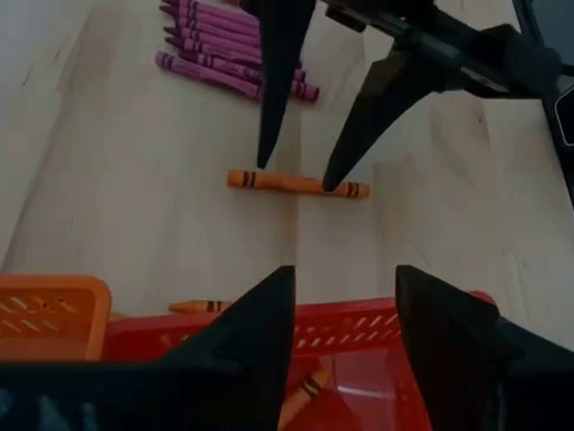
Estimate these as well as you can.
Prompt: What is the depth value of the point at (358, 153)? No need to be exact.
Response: 7 inches.

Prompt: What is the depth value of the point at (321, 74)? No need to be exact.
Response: 11 inches.

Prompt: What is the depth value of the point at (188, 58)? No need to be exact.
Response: 10 inches.

